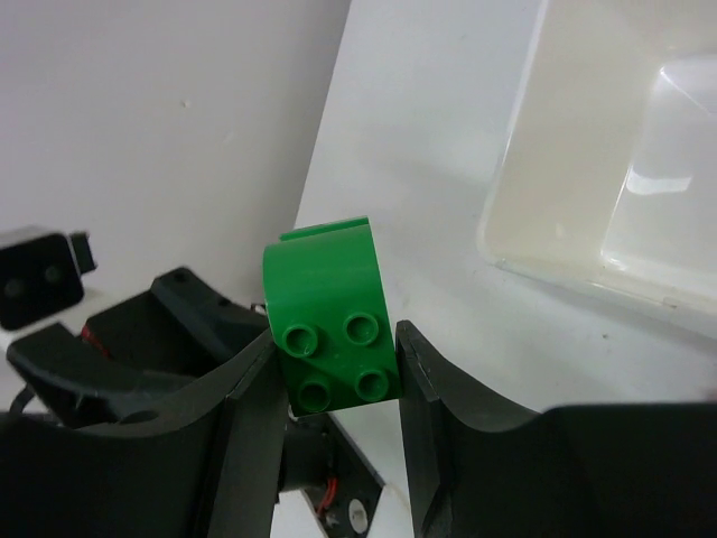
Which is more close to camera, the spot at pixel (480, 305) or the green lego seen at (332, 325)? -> green lego seen at (332, 325)
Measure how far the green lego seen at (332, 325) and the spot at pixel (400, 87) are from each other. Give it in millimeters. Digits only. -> 393
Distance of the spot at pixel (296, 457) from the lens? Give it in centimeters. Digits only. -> 44.1
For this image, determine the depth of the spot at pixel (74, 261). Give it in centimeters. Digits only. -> 22.4
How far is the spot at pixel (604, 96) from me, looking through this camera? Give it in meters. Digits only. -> 0.229
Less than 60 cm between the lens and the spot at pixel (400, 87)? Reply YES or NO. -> YES
